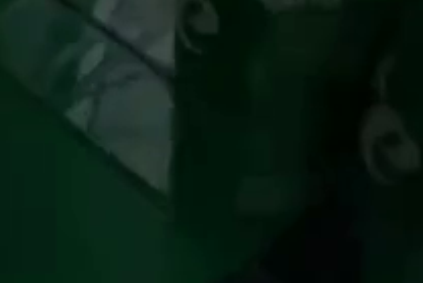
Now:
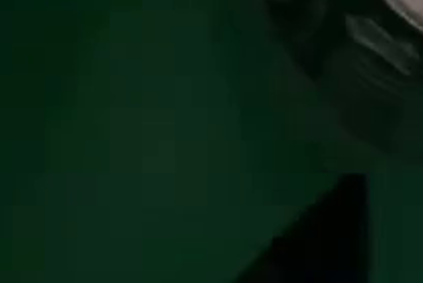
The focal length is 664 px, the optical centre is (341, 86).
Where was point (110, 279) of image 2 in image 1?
out of view
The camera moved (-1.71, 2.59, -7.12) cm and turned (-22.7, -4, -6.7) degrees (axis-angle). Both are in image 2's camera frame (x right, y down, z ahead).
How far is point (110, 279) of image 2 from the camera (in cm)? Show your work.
Same point in image 1: out of view, so can't triangulate
Depth ≈ 25.6 cm
